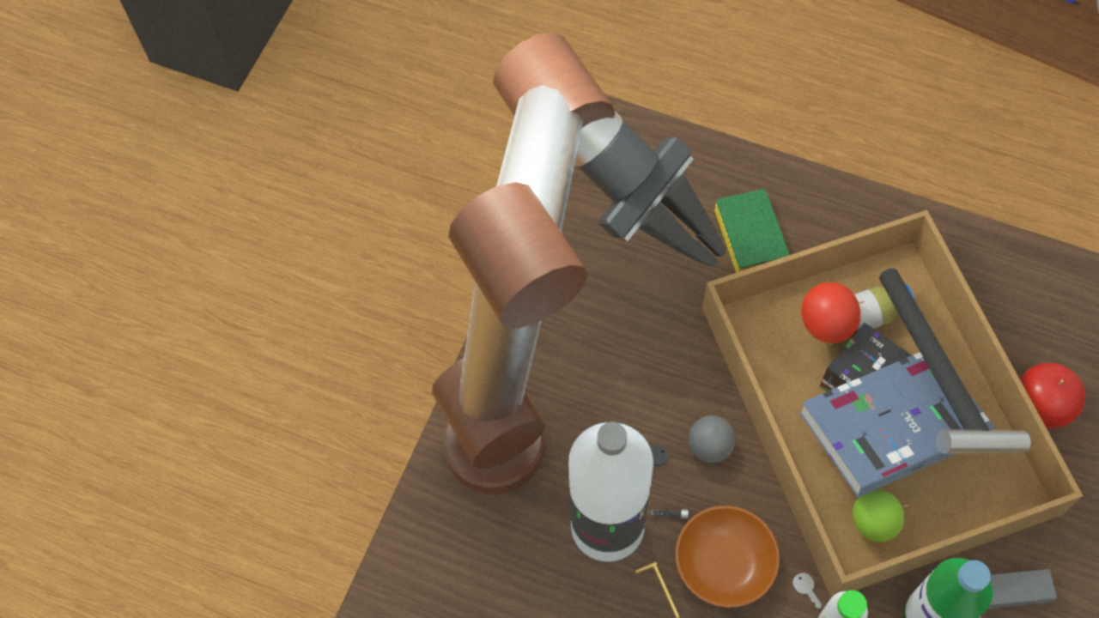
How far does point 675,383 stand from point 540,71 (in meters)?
0.475

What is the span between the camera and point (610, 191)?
148.2cm

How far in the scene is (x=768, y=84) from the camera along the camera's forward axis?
118.58 inches

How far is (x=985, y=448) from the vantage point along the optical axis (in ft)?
4.969

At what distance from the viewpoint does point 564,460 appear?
1.666 meters

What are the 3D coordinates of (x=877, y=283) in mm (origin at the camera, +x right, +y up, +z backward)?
(425, 33, -1755)

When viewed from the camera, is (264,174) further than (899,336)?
Yes

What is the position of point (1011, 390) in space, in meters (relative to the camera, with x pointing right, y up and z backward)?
(0.556, -0.099, -1.631)

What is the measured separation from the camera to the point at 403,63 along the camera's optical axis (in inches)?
120.50

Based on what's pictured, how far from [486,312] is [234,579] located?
1447mm

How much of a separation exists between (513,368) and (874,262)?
1.980 feet

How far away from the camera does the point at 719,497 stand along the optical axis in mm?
1641

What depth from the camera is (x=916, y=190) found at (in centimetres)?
288.7

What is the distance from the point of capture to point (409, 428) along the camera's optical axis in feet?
8.802

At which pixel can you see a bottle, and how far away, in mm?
[952,591], 1422 mm

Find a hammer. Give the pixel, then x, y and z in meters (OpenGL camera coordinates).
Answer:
[950, 384], at (0.465, -0.087, -1.571)

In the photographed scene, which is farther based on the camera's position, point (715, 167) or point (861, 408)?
point (715, 167)

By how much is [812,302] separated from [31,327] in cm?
181.5

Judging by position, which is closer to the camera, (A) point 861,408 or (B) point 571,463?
(B) point 571,463
